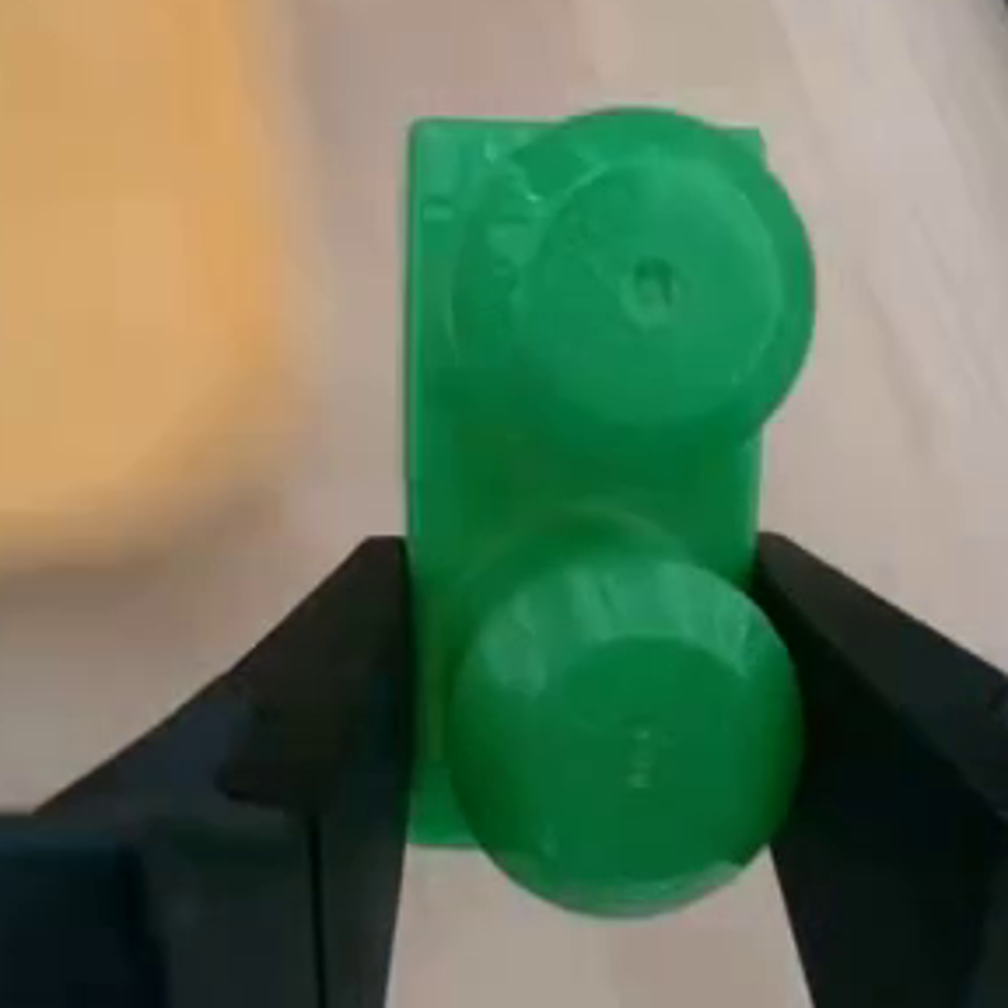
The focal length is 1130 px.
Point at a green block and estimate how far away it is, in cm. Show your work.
Pixel: (610, 281)
Opposite edges: (610, 113), (610, 911)
Size in pixels = 911 - 113 = 798 px
True size: about 5.6 cm
Depth = focal length * true size / size in pixels = 1130 * 5.6 / 798 = 7.9 cm
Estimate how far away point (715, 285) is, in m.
0.079
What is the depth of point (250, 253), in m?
0.247
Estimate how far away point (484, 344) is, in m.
0.082
